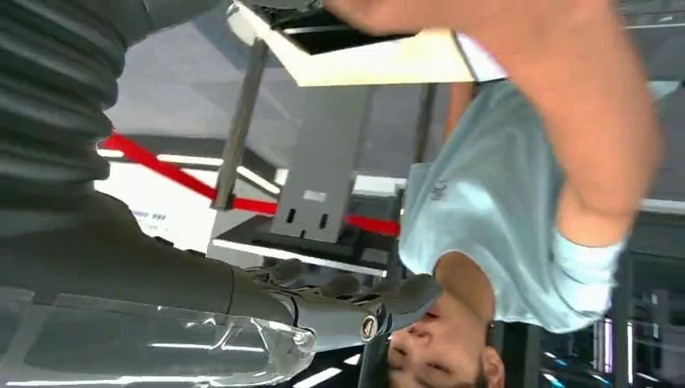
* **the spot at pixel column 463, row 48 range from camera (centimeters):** 46
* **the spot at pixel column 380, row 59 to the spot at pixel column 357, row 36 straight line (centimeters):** 8
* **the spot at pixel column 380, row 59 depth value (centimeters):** 53
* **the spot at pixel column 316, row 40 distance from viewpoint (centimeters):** 47
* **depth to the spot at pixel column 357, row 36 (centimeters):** 46
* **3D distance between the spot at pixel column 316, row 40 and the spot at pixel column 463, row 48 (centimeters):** 20
